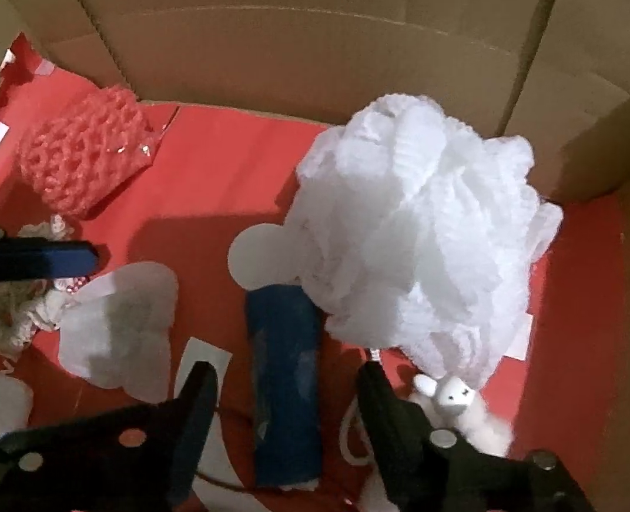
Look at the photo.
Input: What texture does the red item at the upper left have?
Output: It has a net-like mesh texture with many small openings.
Input: Ranking the point at (347, 333) and the point at (536, 339) by distance from the camera, which comes out farther? Reply in plain English.
Output: Of the point at (347, 333) and the point at (536, 339), the one farther from the camera is the point at (536, 339).
Input: Under 3 cm from the camera, the point at (407, 462)?
Output: No
Input: camera to the point at (432, 9) distance pls
Measure in cm. Reply in plain English.
Output: The range from the camera to the point at (432, 9) is 9.8 cm.
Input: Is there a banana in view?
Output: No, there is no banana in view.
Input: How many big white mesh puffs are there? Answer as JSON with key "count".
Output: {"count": 1}
Input: Of the spot near (285, 389) and the point at (201, 82), which lies nearer to the camera? Reply in plain English.
Output: From the camera's viewpoint, the closer of the spot near (285, 389) and the point at (201, 82) is the spot near (285, 389).
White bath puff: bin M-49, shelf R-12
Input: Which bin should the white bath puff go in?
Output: The white bath puff should go in bin M-49.
